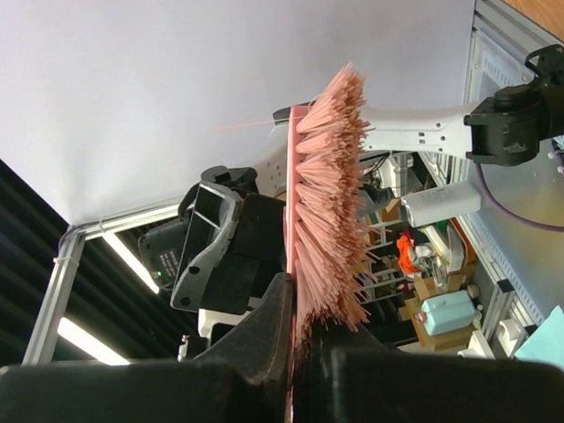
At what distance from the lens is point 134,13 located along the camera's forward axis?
625mm

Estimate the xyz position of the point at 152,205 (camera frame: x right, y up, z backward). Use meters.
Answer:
(-0.289, 0.014, -0.902)

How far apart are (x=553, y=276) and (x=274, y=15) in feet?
2.17

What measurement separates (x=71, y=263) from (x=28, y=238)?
1.61 meters

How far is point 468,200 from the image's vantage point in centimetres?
83.9

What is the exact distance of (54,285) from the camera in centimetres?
81.6

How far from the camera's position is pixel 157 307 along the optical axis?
332.1 cm

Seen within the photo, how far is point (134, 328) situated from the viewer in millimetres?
3108

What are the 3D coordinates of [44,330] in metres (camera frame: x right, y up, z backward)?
(-0.438, -0.220, -0.752)

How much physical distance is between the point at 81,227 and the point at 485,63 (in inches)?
36.03

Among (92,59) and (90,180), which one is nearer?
(92,59)

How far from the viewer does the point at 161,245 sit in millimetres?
381

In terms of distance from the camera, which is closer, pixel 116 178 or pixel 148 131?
pixel 148 131

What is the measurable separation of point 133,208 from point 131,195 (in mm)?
42

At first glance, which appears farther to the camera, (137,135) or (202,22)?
(137,135)

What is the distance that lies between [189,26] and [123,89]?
0.543 feet

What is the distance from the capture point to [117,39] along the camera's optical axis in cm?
64.9

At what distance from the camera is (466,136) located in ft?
1.58

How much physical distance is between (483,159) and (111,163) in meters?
0.68

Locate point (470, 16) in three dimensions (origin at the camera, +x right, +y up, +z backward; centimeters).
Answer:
(34.5, 35.7, -69.0)

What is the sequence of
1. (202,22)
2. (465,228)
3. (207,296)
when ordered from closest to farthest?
(207,296) → (202,22) → (465,228)

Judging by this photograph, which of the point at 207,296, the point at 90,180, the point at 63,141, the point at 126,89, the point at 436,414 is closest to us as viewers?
the point at 436,414

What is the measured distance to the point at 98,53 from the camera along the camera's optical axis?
0.66 m
